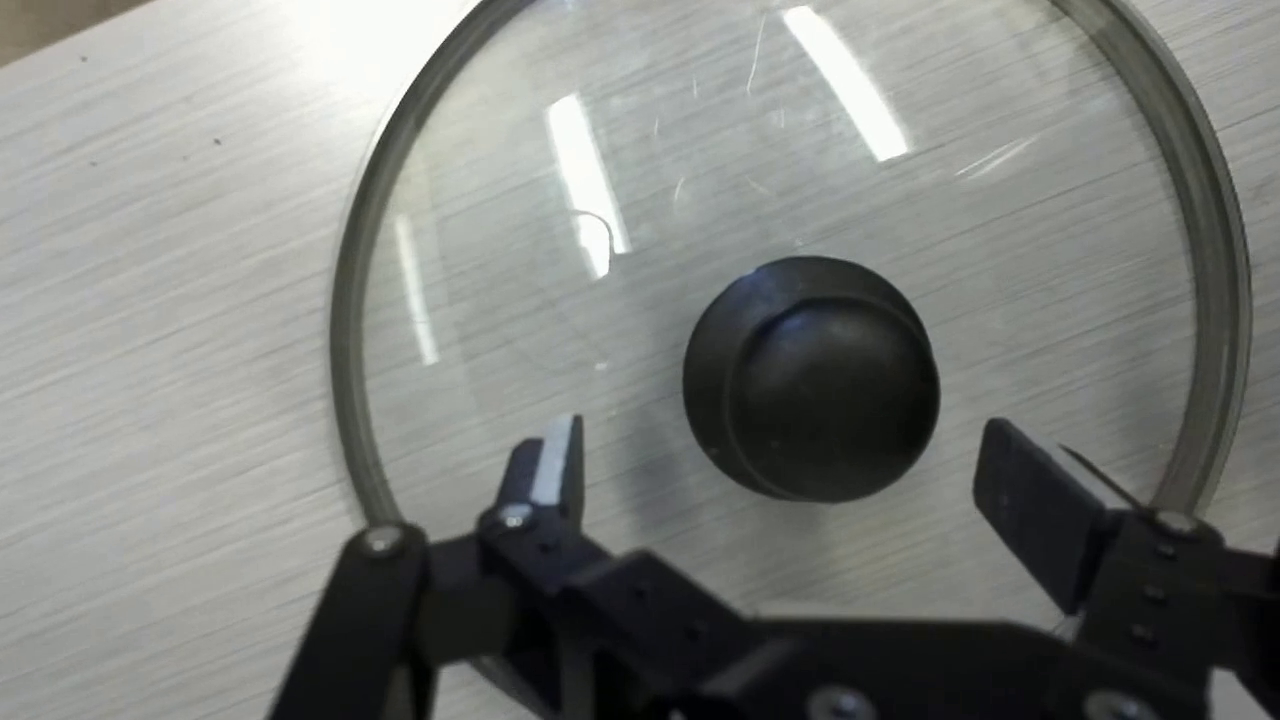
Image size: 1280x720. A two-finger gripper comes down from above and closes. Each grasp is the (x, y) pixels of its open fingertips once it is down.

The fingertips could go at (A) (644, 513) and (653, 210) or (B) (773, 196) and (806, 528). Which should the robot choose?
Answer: B

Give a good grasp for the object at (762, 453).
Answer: [[608, 386], [972, 352]]

